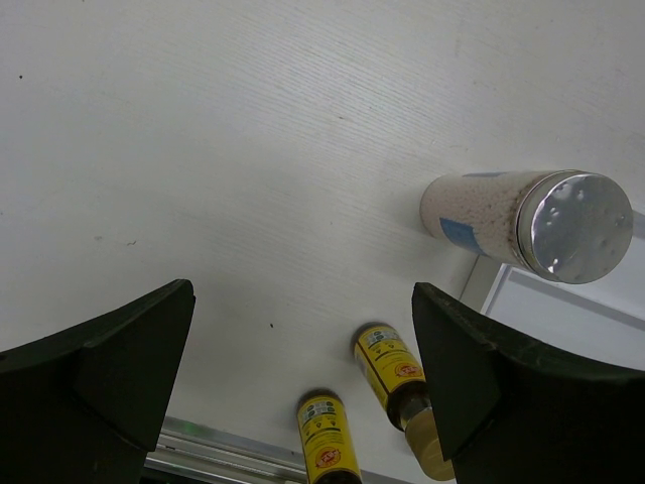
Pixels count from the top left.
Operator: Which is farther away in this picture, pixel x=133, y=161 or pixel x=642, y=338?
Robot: pixel x=642, y=338
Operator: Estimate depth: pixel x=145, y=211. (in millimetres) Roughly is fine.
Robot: 317 mm
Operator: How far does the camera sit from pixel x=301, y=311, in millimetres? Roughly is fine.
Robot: 344 mm
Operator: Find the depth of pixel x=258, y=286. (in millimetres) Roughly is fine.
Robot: 336 mm
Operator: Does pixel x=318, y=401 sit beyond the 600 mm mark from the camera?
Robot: no
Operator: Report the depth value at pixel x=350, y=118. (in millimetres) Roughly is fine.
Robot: 321 mm
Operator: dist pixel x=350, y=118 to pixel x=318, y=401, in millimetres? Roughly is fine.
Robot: 238 mm
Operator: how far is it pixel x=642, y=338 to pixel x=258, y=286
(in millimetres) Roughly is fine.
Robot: 370 mm
